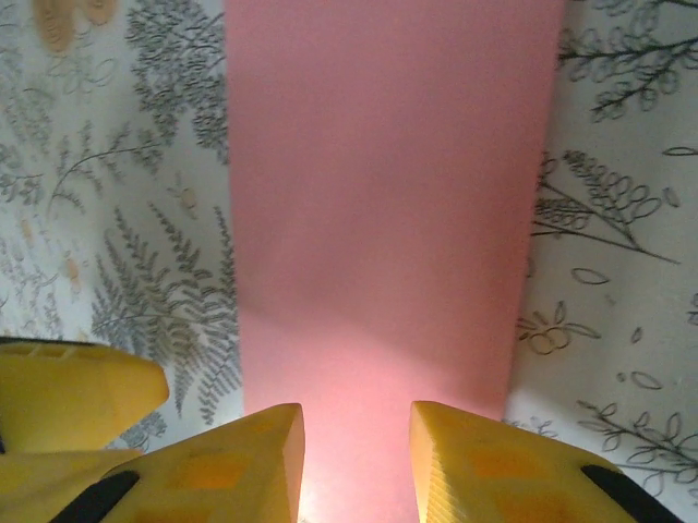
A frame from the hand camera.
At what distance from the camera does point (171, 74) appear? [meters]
0.148 meters
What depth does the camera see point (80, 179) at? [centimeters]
20.6 centimeters
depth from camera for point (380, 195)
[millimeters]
111 millimeters
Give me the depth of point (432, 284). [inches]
4.3 inches
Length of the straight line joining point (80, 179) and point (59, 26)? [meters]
0.066 meters
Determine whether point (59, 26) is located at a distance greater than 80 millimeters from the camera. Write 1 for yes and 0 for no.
1
